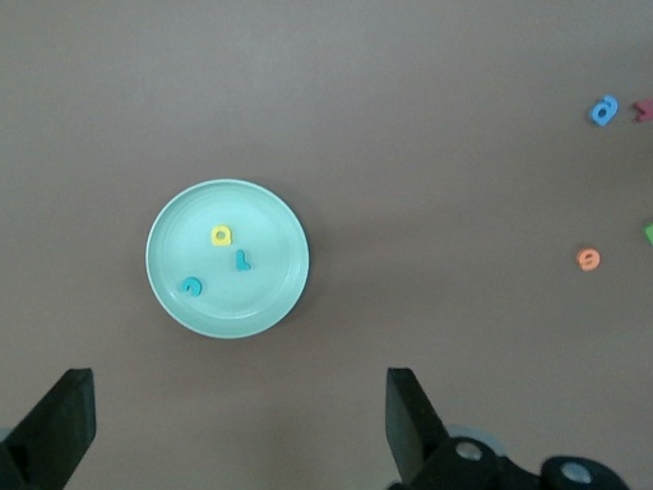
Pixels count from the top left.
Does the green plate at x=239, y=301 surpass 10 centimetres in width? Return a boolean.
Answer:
true
